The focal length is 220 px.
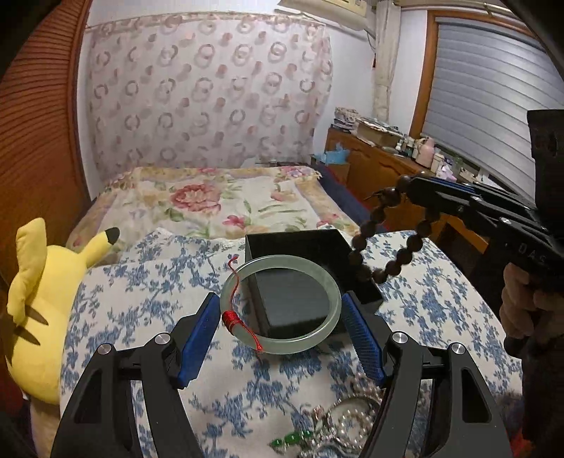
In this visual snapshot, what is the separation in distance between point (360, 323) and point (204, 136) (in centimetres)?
202.4

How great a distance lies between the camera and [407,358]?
0.060m

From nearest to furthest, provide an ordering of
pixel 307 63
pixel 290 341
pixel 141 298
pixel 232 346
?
pixel 290 341
pixel 232 346
pixel 141 298
pixel 307 63

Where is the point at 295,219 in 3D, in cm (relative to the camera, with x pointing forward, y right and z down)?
(93.5, 5.8, -8.9)

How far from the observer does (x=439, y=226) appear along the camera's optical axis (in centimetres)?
111.9

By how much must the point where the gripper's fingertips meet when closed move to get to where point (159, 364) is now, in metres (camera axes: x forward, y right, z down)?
(-0.073, -0.042, 0.009)

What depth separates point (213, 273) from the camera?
0.914ft

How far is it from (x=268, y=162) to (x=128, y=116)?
1.468 meters

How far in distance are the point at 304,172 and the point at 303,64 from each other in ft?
3.943

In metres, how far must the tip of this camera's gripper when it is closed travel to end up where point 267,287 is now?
0.141

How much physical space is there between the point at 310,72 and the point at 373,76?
2.520 ft

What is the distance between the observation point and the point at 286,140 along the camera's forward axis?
1.981 meters

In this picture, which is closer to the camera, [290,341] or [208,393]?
[290,341]

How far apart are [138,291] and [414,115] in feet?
7.290

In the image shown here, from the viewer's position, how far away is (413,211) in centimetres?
129.9

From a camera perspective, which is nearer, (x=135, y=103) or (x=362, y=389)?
(x=362, y=389)

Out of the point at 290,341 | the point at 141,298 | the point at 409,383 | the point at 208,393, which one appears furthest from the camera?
the point at 141,298

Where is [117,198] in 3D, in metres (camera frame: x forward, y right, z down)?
(0.826, -0.804, -0.201)

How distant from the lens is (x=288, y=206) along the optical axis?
3.353ft

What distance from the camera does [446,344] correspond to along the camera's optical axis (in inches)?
8.52

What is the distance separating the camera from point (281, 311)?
240 mm

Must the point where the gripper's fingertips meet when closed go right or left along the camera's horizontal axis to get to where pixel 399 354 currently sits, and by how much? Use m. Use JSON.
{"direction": "right", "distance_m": 0.044}

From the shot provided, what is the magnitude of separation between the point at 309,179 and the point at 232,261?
1.098 meters

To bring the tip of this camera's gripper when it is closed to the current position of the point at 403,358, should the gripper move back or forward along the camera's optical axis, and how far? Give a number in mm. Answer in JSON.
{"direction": "back", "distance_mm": 70}

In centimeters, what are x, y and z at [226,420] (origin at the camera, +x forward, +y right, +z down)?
(14.0, -4.9, 16.3)

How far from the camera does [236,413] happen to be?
0.484 ft

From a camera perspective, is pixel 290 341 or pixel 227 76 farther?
pixel 227 76
